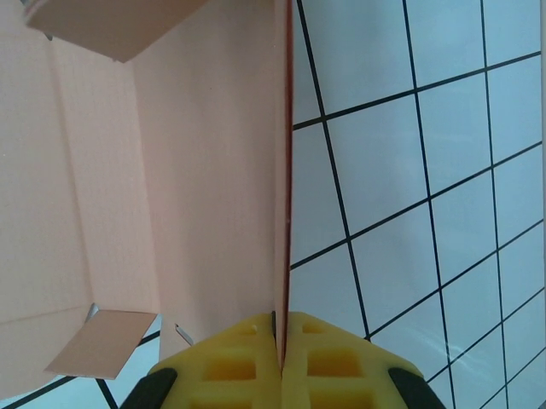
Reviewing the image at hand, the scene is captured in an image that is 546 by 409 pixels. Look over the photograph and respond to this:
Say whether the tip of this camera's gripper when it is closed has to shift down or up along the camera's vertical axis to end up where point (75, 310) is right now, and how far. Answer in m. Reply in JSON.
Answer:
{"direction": "down", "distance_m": 0.023}

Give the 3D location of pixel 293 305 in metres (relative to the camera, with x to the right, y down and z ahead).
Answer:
(0.017, 0.076, 0.263)

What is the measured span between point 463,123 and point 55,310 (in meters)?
0.362

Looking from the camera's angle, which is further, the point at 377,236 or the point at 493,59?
the point at 493,59

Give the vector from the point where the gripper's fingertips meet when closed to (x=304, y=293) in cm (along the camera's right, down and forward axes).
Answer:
(2.3, 3.3, 17.3)

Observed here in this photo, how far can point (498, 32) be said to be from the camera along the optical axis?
0.327m

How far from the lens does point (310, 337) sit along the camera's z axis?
7.4cm

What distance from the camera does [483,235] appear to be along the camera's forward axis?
14.43 inches

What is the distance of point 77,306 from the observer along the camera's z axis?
0.186 meters

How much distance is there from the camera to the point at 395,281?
31.2 cm

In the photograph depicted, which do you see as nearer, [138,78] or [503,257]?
[138,78]

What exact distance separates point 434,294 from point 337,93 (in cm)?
22.9

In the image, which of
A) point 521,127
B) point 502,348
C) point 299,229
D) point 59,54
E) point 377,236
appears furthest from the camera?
point 502,348

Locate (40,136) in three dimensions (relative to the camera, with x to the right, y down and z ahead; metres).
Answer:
(-0.119, -0.037, 0.171)

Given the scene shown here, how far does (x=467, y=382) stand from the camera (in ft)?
1.303

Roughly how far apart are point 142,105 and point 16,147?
65 millimetres

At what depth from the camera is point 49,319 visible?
18.0 centimetres

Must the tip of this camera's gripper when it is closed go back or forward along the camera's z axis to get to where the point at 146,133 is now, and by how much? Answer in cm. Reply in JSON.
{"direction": "forward", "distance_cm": 9.3}

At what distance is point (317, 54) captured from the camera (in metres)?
0.240

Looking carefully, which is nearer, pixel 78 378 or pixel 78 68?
pixel 78 68

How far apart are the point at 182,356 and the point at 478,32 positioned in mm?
379

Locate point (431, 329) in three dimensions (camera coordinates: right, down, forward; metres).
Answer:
(0.165, 0.127, 0.349)

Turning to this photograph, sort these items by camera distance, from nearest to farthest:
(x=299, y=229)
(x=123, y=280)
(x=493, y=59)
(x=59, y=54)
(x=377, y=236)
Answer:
(x=59, y=54)
(x=123, y=280)
(x=299, y=229)
(x=377, y=236)
(x=493, y=59)

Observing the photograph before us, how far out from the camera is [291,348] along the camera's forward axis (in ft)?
0.224

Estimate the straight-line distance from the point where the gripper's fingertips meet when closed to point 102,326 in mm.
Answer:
137

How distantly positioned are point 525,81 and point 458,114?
11.3 centimetres

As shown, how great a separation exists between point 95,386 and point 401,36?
1.099 ft
